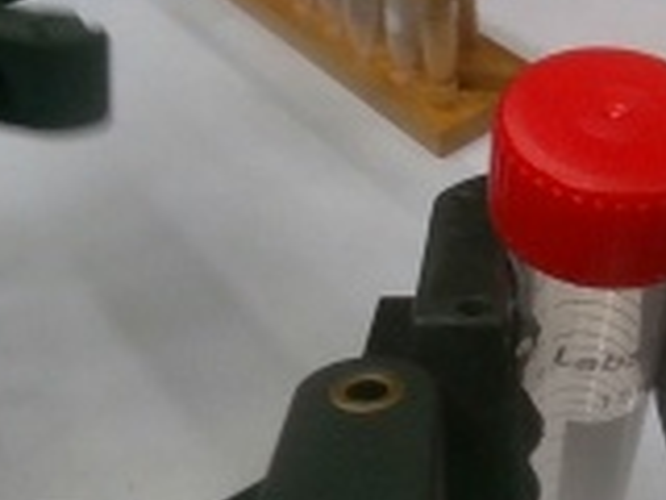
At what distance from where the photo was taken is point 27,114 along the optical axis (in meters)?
0.18

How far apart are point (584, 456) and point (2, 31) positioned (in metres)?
0.13

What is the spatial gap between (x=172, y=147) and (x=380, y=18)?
0.12 metres

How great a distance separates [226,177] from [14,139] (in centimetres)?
11.5

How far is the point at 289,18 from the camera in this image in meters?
0.48

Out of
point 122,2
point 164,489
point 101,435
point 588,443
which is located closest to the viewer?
point 588,443

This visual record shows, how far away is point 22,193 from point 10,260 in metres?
0.04

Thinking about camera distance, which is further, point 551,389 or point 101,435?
point 101,435

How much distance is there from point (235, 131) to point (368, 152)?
0.226 feet

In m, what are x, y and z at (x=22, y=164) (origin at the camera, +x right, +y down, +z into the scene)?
(-0.140, -0.040, 0.450)

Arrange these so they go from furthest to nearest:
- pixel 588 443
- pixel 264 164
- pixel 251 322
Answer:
pixel 264 164 → pixel 251 322 → pixel 588 443

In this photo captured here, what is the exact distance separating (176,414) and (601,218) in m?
0.28

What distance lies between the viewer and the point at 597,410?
88mm

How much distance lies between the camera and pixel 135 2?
54.8 cm

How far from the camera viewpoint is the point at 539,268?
0.08 metres

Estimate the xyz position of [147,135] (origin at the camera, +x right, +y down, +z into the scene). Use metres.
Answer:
(-0.086, -0.055, 0.453)

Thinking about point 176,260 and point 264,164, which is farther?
point 264,164

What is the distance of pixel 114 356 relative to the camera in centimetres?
35.7

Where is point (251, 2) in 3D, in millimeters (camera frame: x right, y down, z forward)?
(-43, -137, 509)

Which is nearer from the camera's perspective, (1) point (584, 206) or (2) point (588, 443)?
(1) point (584, 206)

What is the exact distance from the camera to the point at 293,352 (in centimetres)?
34.2

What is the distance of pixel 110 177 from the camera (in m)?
0.43

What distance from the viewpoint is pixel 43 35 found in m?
0.18
